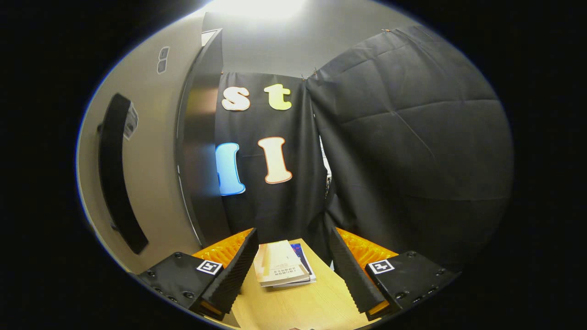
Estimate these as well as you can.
**How far would I have to move to get from the point at (272, 124) to the black cloth wall at (403, 137) in a straight line in inches? Number only.**
29.7

**The black cloth wall at (403, 137) — depth in inches? Number only.**
16.6

**What's the distance from my viewpoint to the point at (280, 93) in inches? Number only.**
37.8

**Find the distance between the point at (272, 124) and the camera. Answer in inches. Number only.**
35.5

**Could you estimate how far the point at (296, 164) is from the camera in inches? Number only.**
36.8

**Estimate how far from the lens the point at (281, 192) is. Answer in inches. Number only.**
34.1

**Can you tell me whether the point at (191, 181) or the point at (299, 157) is closer to the camera?**
point at (191, 181)

